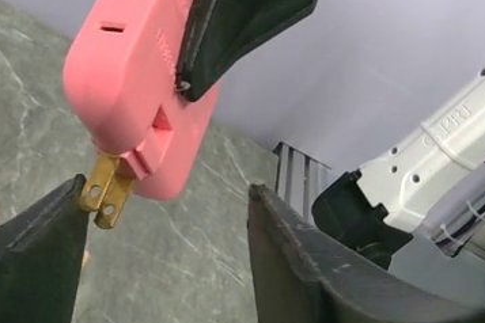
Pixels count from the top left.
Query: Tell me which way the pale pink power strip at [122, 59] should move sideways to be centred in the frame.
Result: right
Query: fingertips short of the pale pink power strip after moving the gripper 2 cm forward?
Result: no
